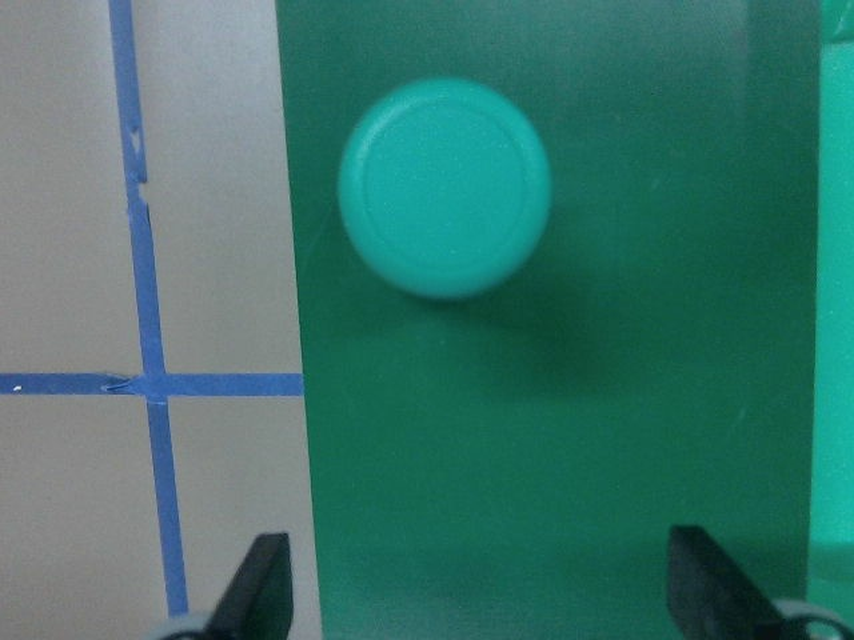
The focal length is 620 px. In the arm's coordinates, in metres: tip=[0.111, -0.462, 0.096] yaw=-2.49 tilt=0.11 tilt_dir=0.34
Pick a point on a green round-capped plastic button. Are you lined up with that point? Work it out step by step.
Green round-capped plastic button: pixel (443, 187)
Going straight down, the gripper lands at: (479, 500)
Offset right in the image: about -0.006 m
Offset up in the image: about 0.090 m
Image right, in the arm's axes = (cos(yaw), sin(yaw)) = (cos(-2.49), sin(-2.49)) = (-0.795, -0.606)
Image up, in the arm's axes = (-sin(yaw), cos(yaw)) = (0.606, -0.795)
Move = offset right * image right + offset up * image up = -0.006 * (-0.795, -0.606) + 0.090 * (0.606, -0.795) = (0.059, -0.068) m
Goal = tip + move = (0.111, -0.462) + (0.059, -0.068) = (0.170, -0.530) m
Length of the move = sqrt(0.059^2 + (-0.068)^2) = 0.090 m
Lined up (within 0.02 m)? 0.090 >= 0.02, so no
